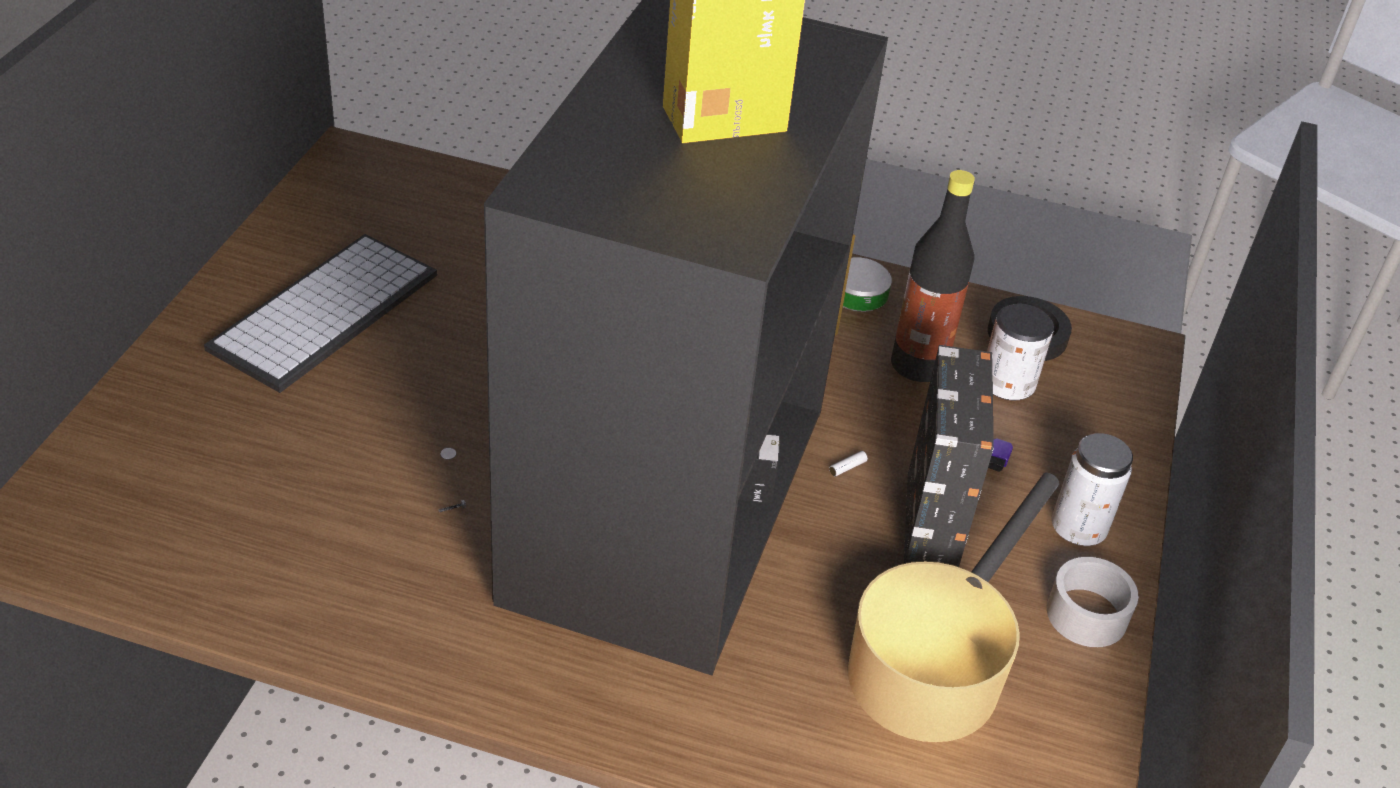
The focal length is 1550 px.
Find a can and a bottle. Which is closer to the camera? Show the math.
Can: at (866, 285), depth ≈ 213.0 cm
Bottle: at (936, 285), depth ≈ 193.5 cm
Depths: 193.5 < 213.0
Closer to the camera: bottle
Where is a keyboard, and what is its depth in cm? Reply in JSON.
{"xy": [320, 312], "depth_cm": 202.7}
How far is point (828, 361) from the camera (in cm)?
191.4
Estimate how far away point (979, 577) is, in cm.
167.3
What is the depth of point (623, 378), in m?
1.425
